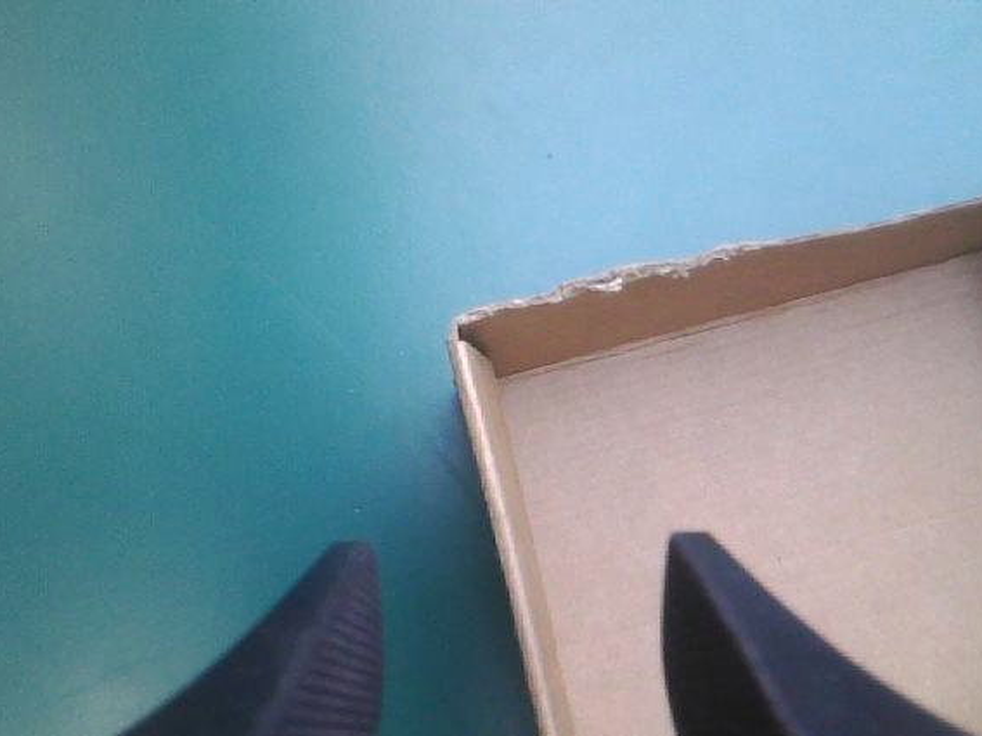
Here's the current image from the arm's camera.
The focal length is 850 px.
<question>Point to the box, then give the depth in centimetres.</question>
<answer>(797, 451), 31.7cm</answer>
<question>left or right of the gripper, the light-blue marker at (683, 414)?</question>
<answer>I'd need a view that shows the light-blue marker, and this one doesn't.</answer>
